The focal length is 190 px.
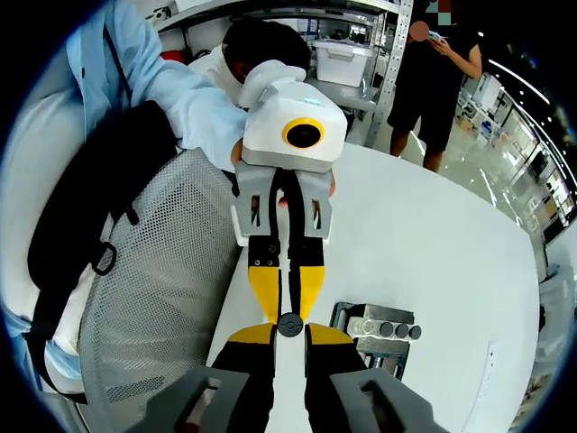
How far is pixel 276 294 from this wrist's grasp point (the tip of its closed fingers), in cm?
2.2

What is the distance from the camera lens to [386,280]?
0.885 ft

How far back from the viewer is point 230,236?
11.67 inches

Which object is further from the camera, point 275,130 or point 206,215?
point 206,215

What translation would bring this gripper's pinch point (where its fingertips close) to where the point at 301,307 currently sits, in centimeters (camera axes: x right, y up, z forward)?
(0.4, 0.4, 0.9)

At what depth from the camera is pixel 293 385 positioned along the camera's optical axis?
195 millimetres

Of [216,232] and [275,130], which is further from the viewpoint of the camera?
[216,232]

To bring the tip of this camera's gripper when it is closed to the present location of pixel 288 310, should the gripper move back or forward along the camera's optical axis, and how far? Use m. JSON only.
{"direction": "forward", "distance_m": 0.123}

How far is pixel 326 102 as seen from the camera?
4.10 inches

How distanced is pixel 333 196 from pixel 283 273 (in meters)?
0.172

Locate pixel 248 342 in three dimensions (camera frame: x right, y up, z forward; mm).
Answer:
(-21, -55, 80)

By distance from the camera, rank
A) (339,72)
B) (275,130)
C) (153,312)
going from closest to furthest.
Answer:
(275,130), (153,312), (339,72)

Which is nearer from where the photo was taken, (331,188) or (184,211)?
(331,188)

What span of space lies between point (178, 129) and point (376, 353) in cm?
39.1

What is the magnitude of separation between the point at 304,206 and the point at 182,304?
0.782 ft

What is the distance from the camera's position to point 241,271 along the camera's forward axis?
274 mm

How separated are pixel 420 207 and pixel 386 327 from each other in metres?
0.287

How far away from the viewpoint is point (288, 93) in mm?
96

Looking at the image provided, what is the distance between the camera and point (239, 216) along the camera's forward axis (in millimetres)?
137

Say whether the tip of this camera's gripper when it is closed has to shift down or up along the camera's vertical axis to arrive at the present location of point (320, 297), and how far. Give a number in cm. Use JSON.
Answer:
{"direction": "down", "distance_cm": 3.4}

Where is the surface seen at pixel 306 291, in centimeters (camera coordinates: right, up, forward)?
(1.2, -4.6, 13.8)

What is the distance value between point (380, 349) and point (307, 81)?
3.698 feet

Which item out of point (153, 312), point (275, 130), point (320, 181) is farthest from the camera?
point (153, 312)

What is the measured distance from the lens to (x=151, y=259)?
202mm

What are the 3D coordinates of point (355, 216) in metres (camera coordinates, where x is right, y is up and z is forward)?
(0.115, 0.024, 0.325)

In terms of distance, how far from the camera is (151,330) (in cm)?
19.8

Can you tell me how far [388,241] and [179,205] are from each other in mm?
333
